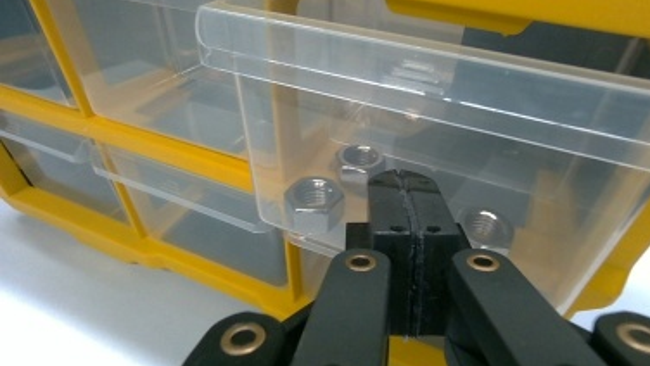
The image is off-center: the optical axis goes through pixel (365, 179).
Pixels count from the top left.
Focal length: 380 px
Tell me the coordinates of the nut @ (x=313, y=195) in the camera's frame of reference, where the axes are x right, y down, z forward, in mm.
(-18, 6, 130)
